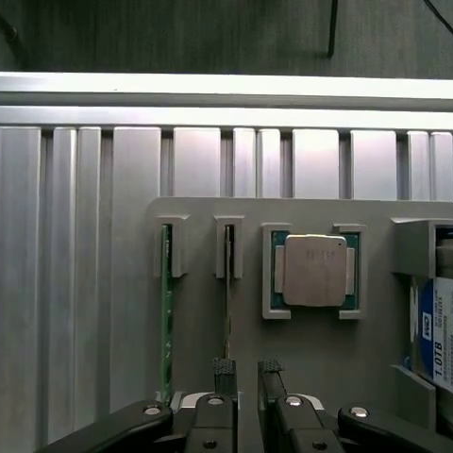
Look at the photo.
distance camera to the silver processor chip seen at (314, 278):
225 mm
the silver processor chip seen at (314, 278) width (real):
38 mm
